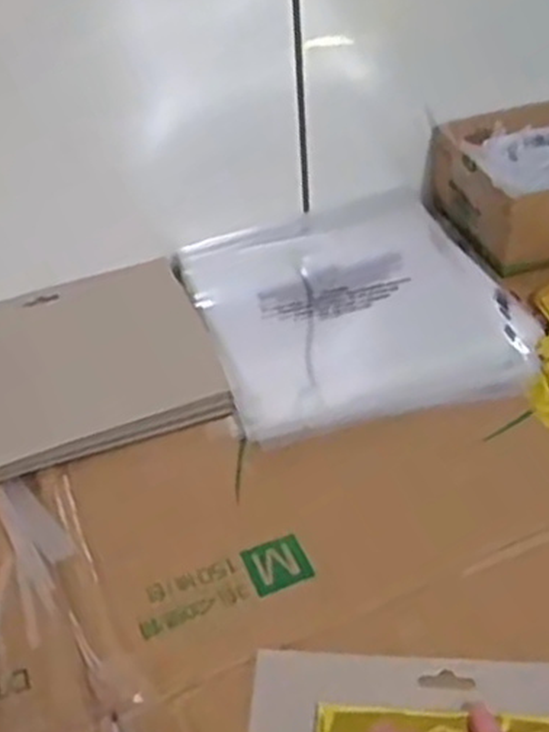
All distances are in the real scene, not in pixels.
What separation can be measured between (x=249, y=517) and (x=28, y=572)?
0.410 feet

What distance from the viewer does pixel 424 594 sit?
0.513 meters

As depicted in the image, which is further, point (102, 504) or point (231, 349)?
point (231, 349)

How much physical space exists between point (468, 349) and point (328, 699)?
0.884 ft

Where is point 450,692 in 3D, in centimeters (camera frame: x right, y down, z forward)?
(8.8, 16.1, 46.6)

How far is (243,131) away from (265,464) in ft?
0.898

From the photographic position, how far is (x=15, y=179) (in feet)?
2.298

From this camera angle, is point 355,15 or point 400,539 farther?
point 355,15

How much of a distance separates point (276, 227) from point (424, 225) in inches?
4.66

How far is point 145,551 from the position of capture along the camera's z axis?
543 mm

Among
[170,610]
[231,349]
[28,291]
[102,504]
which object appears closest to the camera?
[170,610]

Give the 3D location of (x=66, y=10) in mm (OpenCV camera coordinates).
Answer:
(-143, -247, 658)

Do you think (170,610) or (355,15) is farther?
(355,15)

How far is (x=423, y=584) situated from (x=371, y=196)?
35.5 cm

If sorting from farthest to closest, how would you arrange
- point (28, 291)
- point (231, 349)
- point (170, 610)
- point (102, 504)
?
point (28, 291), point (231, 349), point (102, 504), point (170, 610)

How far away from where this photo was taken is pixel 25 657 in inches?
19.61

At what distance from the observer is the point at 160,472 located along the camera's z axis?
0.583m

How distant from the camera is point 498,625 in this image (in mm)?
498

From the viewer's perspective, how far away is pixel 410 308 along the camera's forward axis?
668 mm

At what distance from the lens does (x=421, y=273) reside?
702mm

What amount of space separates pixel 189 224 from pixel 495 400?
281 millimetres

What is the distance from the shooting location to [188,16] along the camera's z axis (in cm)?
66.6

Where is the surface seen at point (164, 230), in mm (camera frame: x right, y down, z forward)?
(-84, -107, 740)
